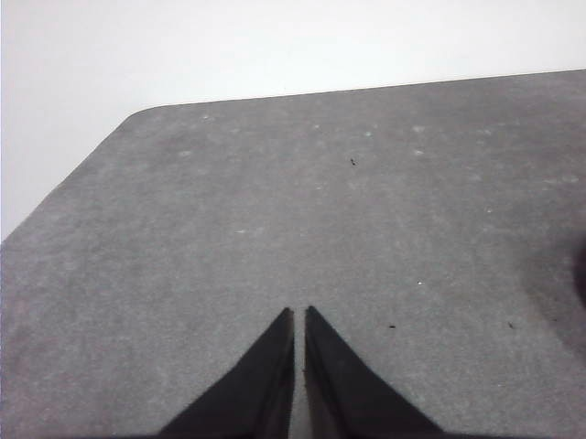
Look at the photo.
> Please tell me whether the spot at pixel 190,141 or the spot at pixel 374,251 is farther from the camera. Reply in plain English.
the spot at pixel 190,141
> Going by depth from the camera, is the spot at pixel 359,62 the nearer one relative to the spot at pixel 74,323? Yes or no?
no
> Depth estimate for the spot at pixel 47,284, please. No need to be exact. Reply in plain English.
13 inches from the camera.
